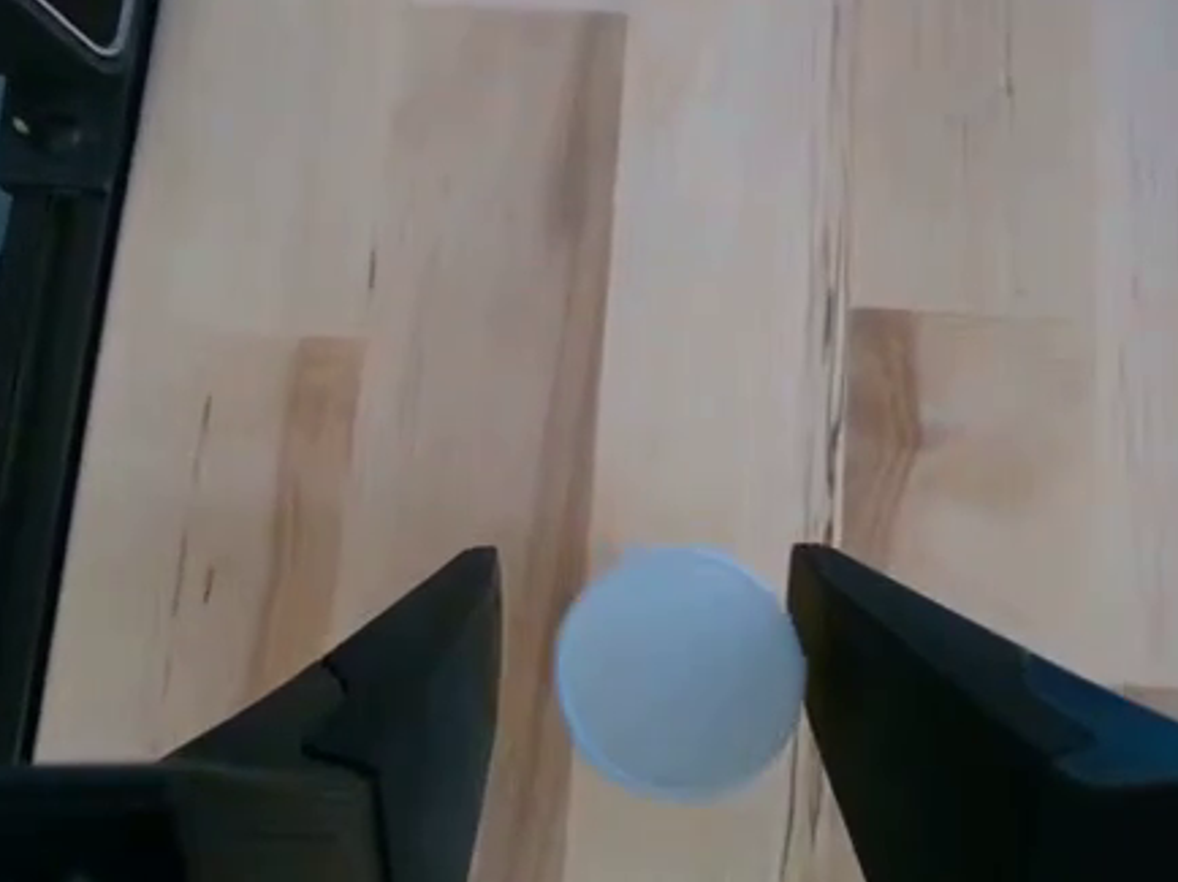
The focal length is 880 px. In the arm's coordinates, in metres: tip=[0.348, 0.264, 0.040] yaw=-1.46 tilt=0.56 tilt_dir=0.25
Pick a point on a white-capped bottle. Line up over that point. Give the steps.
White-capped bottle: pixel (679, 671)
Where the gripper would land: (663, 579)
Offset right in the picture ≈ 0.001 m
Offset up in the picture ≈ -0.009 m
Picture right, in the arm's axes = (cos(yaw), sin(yaw)) = (cos(-1.46), sin(-1.46)) = (0.111, -0.994)
Picture up, in the arm's axes = (-sin(yaw), cos(yaw)) = (0.994, 0.111)
Move = offset right * picture right + offset up * picture up = 0.001 * (0.111, -0.994) + (-0.009) * (0.994, 0.111) = (-0.009, -0.002) m
Goal = tip + move = (0.348, 0.264) + (-0.009, -0.002) = (0.339, 0.262) m
Distance to move = sqrt((-0.009)^2 + (-0.002)^2) = 0.009 m
Lined up before moving (within 0.02 m)? 0.009 < 0.02, so yes
